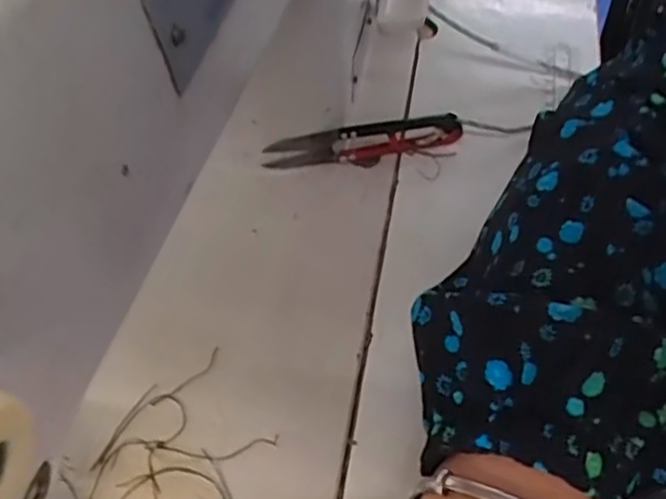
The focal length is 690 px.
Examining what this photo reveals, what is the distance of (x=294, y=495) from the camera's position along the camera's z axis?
0.272 meters

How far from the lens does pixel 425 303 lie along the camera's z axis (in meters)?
0.268

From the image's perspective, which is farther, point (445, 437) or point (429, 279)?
point (429, 279)

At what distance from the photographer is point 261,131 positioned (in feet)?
1.126

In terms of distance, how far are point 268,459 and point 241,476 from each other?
1.3cm

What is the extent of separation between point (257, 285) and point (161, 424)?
7.9cm

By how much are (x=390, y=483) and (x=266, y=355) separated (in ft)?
0.260

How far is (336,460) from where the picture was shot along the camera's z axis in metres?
0.281

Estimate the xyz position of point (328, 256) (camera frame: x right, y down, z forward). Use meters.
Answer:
(-0.002, 0.003, 0.344)

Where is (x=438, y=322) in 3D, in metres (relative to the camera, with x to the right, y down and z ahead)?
(0.040, 0.028, 0.261)

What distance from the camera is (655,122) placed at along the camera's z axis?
28.5cm

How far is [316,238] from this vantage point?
1.143 feet

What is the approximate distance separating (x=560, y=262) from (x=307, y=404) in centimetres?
12.0

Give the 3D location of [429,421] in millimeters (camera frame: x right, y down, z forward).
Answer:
(35, 63, 253)

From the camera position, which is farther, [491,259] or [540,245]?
[491,259]

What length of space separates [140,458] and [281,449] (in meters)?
0.057

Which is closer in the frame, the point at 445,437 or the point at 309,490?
the point at 445,437

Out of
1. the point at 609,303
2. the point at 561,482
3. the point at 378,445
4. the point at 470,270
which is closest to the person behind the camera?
the point at 561,482

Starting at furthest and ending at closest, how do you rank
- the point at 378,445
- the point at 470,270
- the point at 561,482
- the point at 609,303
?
the point at 470,270 → the point at 378,445 → the point at 609,303 → the point at 561,482

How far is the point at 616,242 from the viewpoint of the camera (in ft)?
0.844

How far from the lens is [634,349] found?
23.0 centimetres

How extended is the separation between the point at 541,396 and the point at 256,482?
4.66 inches

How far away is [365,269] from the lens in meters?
0.341
